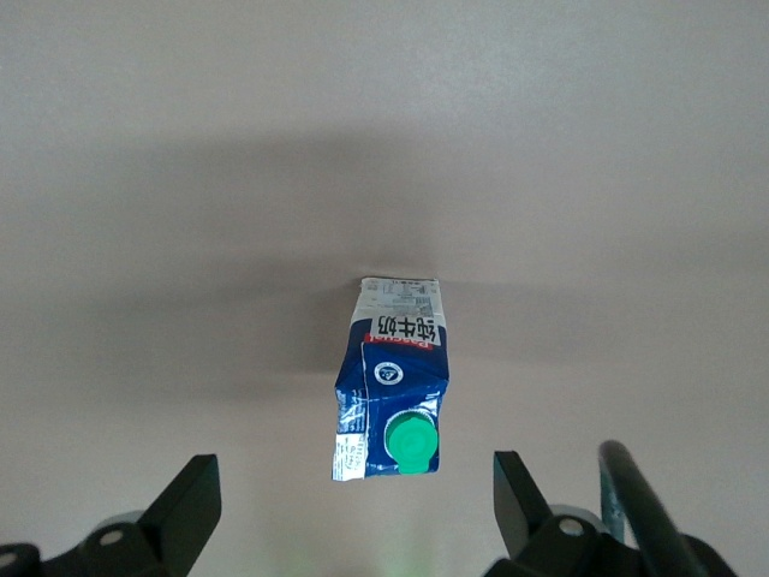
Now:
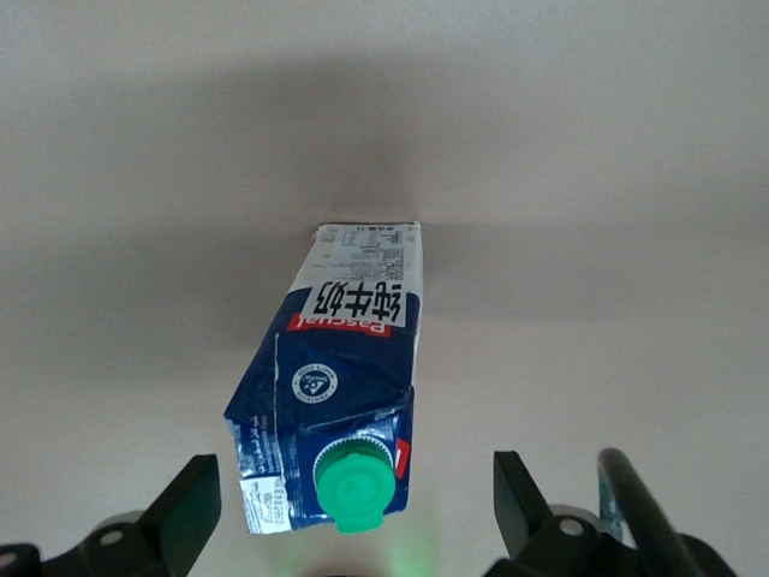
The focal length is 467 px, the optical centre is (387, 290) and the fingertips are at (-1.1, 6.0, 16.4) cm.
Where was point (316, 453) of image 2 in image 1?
[387, 419]
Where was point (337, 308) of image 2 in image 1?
[394, 331]
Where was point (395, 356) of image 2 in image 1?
[437, 361]
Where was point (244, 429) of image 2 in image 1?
[347, 397]
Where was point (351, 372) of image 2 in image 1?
[411, 368]
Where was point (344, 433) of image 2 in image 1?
[406, 406]
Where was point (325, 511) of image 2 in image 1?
[391, 458]
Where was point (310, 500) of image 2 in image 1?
[381, 452]
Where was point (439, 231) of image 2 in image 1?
[451, 288]
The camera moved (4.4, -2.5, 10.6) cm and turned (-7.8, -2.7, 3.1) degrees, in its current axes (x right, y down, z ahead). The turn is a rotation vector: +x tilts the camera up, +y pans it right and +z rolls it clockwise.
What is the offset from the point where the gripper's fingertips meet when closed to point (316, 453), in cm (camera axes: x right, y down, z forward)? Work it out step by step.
Match in image 1: (387, 419)
Lens distortion: small
With the camera's turn undone = (387, 419) rotated by (7.8, 2.7, -3.1) degrees = (414, 352)
Disparity in y = 352 − 453 = -101 px
Pixels from centre = 352 − 290 = 62 px
Depth = (focal length × move down − pixels from centre × move ahead) / disparity = (467 × (-2.5) − 62 × 10.6) / (-101) = (-1167.5 − 657.2) / (-101) = -1824.7 / (-101) = 18.1 cm
Right of the camera = (x − centre x) × depth / focal length = (316 − 387) × 18.1 / 467 = -2.8 cm
Down from the camera = (y − centre y) × depth / focal length = (453 − 290) × 18.1 / 467 = 6.3 cm
From the fingertips = (right, down, depth) − fingertips = (-2.8, 6.3, 18.1) − (-1.1, 6.0, 16.4) = (-1.7, 0.3, 1.7) cm
Between the fingers? no
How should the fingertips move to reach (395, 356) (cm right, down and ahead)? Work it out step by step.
Match in image 1: (437, 361)
Lens distortion: small
With the camera's turn undone = (437, 361) rotated by (7.8, 2.7, -3.1) degrees = (461, 294)
Disparity in x = 461 − 395 = 66 px
Pixels from centre = 461 − 387 = 74 px
Depth = (focal length × move right − pixels from centre × move ahead) / disparity = (467 × 4.4 − 74 × 10.6) / 66 = (2054.8 − 784.4) / 66 = 1270.4 / 66 = 19.2 cm
Right of the camera = (x − centre x) × depth / focal length = (395 − 387) × 19.2 / 467 = 0.3 cm
Down from the camera = (y − centre y) × depth / focal length = (356 − 290) × 19.2 / 467 = 2.7 cm
From the fingertips = (right, down, depth) − fingertips = (0.3, 2.7, 19.2) − (-1.1, 6.0, 16.4) = (1.4, -3.3, 2.8) cm
Between the fingers? no
